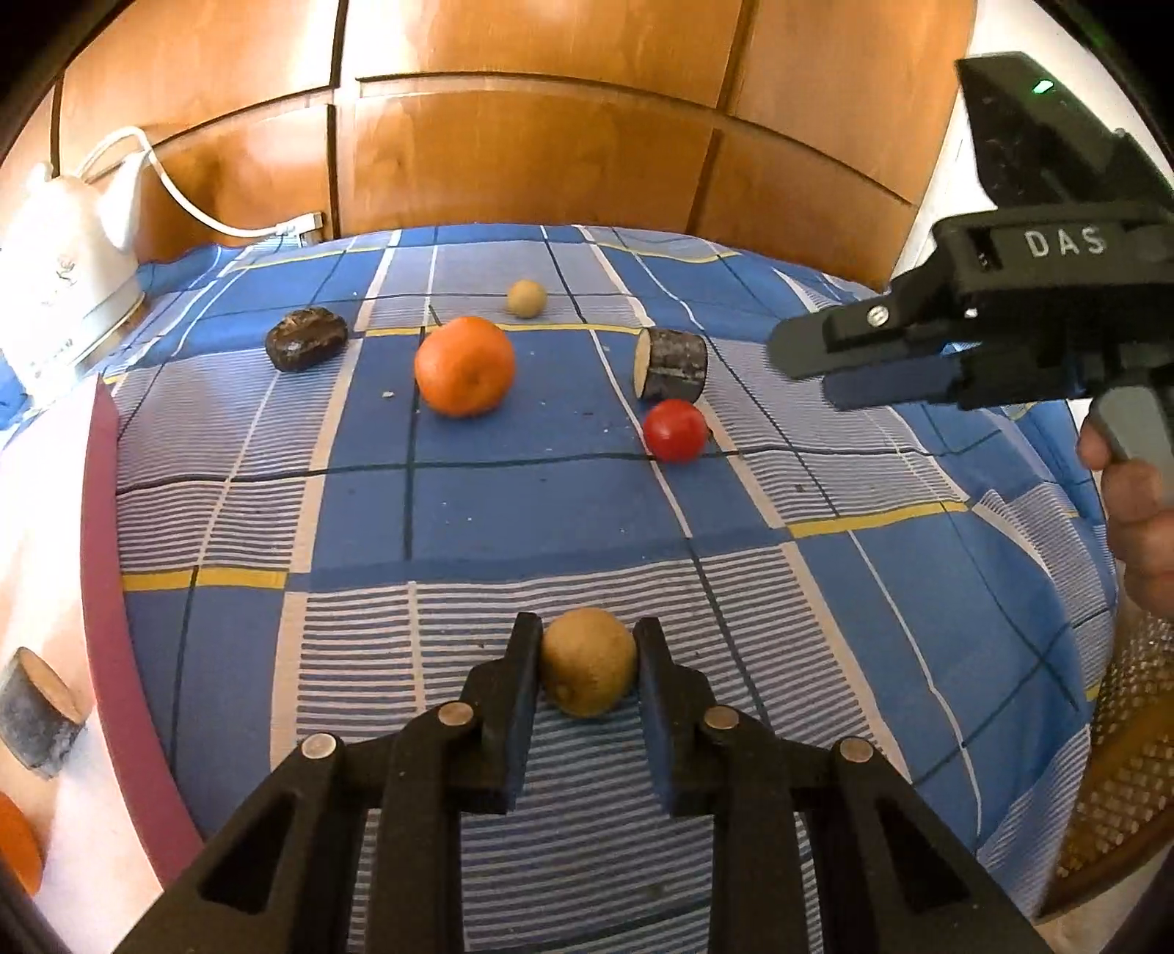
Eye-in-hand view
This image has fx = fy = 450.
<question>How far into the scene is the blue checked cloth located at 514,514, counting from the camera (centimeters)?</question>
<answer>Roughly 15.0 cm</answer>
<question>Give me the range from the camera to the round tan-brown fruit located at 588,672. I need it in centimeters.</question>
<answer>Roughly 9.8 cm</answer>
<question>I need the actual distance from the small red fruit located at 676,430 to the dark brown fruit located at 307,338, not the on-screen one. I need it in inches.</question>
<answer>Roughly 6.8 in</answer>
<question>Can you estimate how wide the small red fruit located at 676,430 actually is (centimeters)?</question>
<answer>Roughly 2.6 cm</answer>
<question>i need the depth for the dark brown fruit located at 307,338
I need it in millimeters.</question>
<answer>Roughly 173 mm</answer>
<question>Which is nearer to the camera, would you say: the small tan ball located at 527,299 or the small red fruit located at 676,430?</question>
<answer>The small red fruit</answer>
